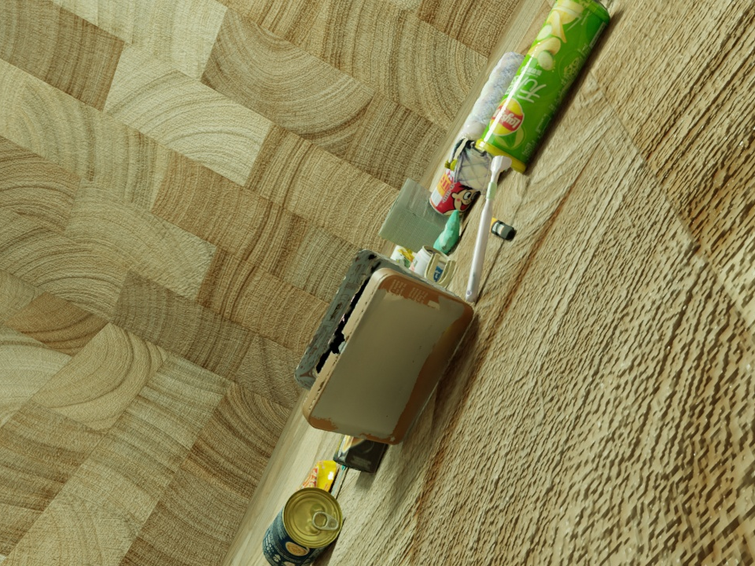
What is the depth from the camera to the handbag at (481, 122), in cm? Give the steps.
Opposite edges: (505, 52), (465, 185)
Real size parallel to the image plane ~ 21.2 cm
Size in the image = sqrt((505 - 465)**2 + (185 - 52)**2) = 139 px
Focal length ~ 720 px
Distance = focal length * real size / size in the image = 720 * 21.2 / 139 = 109.8 cm
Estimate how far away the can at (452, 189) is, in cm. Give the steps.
Opposite edges: (437, 181), (469, 207)
Real size parallel to the image plane ~ 7.0 cm
Size in the image = sqrt((469 - 437)**2 + (207 - 181)**2) = 41 px
Distance = focal length * real size / size in the image = 720 * 7.0 / 41 = 122.9 cm
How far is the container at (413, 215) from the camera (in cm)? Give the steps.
Opposite edges: (426, 189), (396, 244)
Real size parallel to the image plane ~ 11.1 cm
Size in the image = sqrt((426 - 396)**2 + (244 - 189)**2) = 63 px
Distance = focal length * real size / size in the image = 720 * 11.1 / 63 = 126.9 cm
